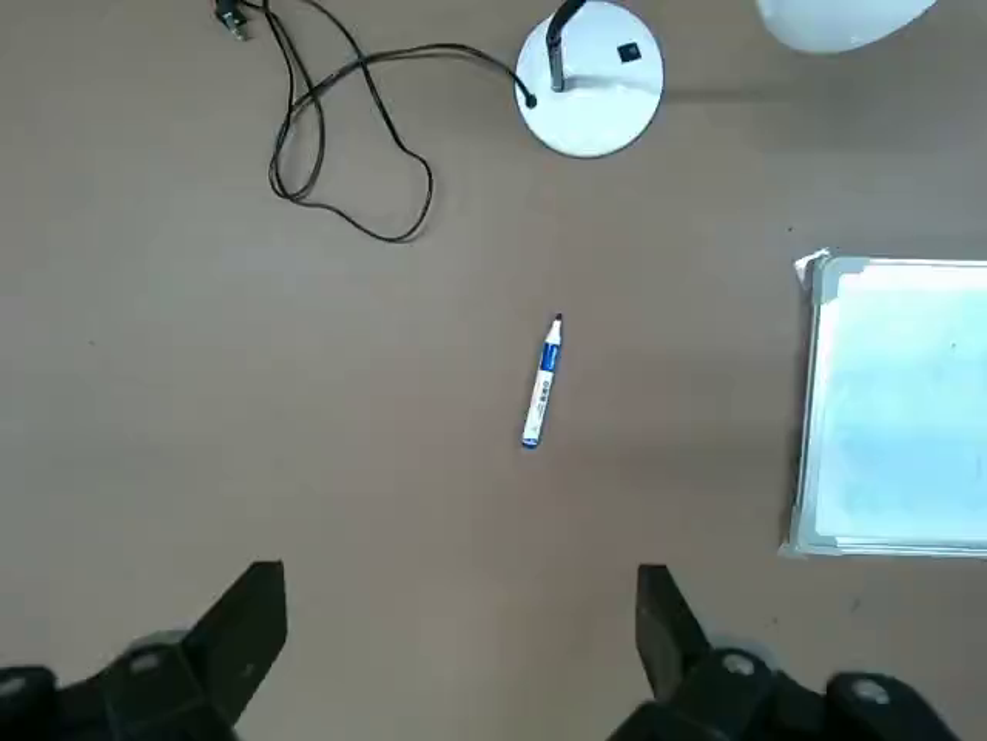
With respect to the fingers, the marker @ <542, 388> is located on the right.
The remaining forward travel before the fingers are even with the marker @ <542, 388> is 17.4 inches.
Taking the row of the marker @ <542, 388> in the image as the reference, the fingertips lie below it.
